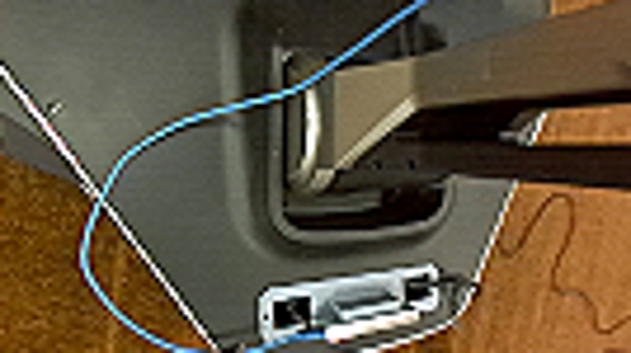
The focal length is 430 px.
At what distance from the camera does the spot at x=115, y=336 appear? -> 679 millimetres.
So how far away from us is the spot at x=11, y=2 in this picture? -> 329 millimetres.
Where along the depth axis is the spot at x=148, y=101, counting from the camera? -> 376 millimetres.
